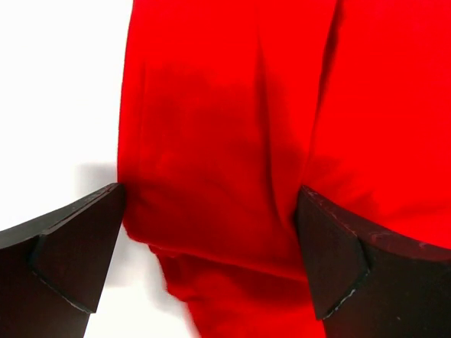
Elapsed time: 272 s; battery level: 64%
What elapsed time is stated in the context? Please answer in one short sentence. The stated elapsed time is 272 s.
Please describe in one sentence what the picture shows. The picture shows two black gripper fingers positioned at a piece of folded bright red fabric against a white background.
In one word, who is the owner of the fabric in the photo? Unknown
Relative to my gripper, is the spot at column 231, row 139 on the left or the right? Right.
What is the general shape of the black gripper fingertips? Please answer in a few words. Angular and tapered
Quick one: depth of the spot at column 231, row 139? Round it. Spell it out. Five inches.
